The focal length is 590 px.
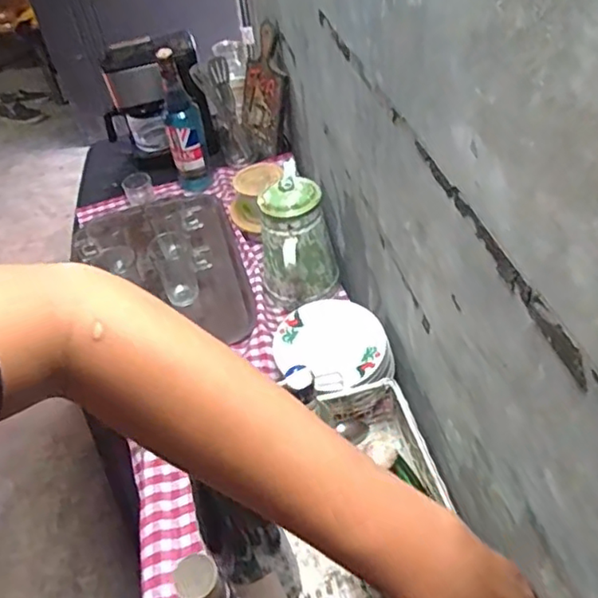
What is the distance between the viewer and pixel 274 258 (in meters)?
0.946

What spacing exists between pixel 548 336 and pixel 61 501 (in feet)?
5.082

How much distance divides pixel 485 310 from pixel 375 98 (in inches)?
11.32

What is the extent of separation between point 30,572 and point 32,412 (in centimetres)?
40.7

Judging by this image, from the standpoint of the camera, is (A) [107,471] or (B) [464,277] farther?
(A) [107,471]

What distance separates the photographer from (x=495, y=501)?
0.572 metres

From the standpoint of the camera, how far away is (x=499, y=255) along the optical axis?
1.434ft

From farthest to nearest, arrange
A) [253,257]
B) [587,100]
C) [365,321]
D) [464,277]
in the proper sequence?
[253,257], [365,321], [464,277], [587,100]

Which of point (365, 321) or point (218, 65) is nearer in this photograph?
point (365, 321)

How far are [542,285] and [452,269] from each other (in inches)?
6.12

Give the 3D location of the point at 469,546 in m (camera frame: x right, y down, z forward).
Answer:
(0.086, 0.124, 0.311)

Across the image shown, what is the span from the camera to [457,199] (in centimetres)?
48.2

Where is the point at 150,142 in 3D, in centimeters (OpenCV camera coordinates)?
(-35.5, -37.7, 137.1)

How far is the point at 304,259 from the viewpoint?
91.5 cm

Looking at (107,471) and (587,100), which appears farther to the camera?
(107,471)

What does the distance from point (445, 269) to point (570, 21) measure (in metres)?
0.289

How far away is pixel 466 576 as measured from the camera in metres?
0.299

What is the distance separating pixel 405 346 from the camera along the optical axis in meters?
0.758

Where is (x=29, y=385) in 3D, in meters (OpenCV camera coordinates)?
(-0.128, 0.040, 0.284)

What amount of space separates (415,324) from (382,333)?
10.1 cm

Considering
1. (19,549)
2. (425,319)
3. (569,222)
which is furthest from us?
(19,549)

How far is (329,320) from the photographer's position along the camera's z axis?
0.836 meters

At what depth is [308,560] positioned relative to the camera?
68.8 cm
